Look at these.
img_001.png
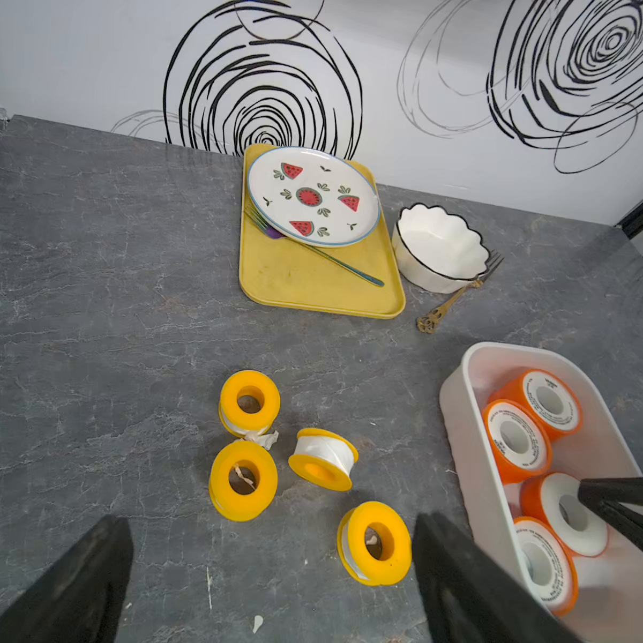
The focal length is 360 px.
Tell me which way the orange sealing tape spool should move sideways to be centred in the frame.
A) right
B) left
B
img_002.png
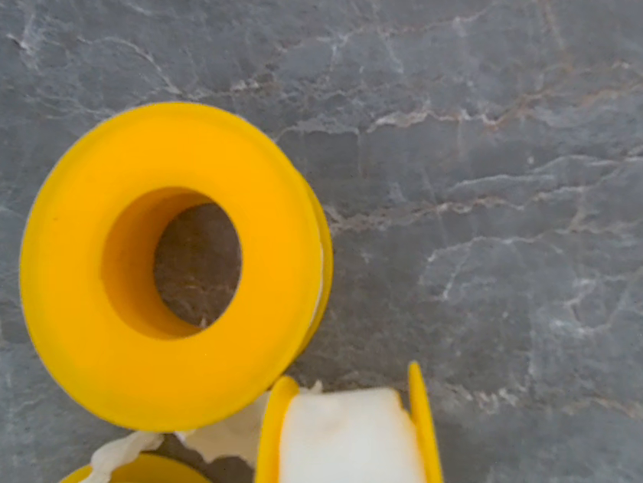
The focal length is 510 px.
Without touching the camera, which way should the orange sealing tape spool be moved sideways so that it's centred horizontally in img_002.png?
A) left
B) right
B
